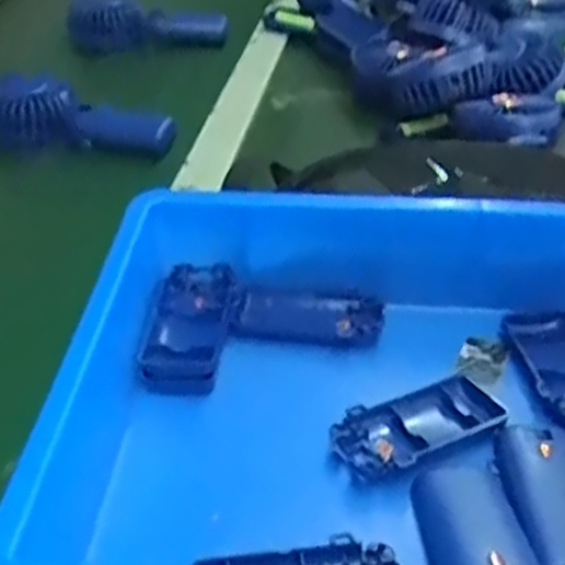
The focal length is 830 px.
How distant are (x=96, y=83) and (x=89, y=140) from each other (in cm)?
18.0

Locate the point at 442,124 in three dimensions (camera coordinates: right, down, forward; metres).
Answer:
(0.147, -0.145, 0.767)

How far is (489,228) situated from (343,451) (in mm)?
171

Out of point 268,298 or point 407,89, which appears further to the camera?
point 407,89

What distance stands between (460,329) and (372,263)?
2.83 inches

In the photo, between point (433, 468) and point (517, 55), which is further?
point (517, 55)

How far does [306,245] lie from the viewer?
528mm

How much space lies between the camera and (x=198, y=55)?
37.59 inches

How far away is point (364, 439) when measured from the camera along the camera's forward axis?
1.484 feet

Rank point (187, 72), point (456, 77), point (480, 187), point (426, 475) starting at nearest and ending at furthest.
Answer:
1. point (426, 475)
2. point (480, 187)
3. point (456, 77)
4. point (187, 72)

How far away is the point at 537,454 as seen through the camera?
43.6 cm

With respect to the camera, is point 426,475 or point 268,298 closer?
point 426,475

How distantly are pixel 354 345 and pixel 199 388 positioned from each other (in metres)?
0.103

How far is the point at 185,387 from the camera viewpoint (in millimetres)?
472

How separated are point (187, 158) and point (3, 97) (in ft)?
0.605

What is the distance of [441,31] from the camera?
2.631 ft

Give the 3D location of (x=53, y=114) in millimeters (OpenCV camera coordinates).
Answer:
(-210, -154, 760)

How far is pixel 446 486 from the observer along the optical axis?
432 mm

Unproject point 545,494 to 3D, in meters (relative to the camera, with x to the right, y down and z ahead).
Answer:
(0.132, 0.106, 0.418)

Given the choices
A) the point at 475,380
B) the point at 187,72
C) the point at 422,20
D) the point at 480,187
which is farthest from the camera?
the point at 187,72

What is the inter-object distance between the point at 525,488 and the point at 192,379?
189mm

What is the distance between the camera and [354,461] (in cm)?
44.8

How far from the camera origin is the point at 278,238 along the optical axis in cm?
52.6
